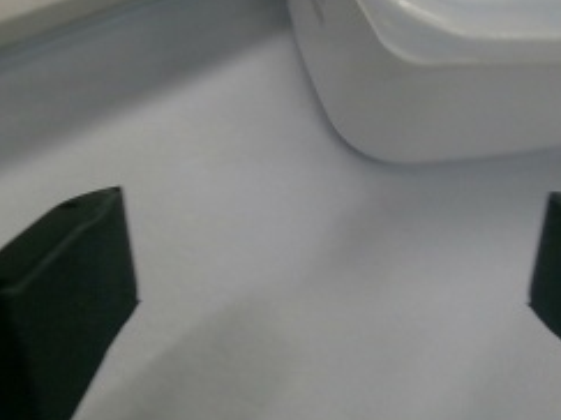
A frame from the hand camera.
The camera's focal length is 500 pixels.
Between the container at (490, 56) and the point at (72, 54), which is further from where the shot was taken?
=> the point at (72, 54)
Estimate the distance between the camera and the point at (442, 365).
=> 14.0 cm
need distance the container at (490, 56) to the point at (72, 54)
=> 14.1 cm
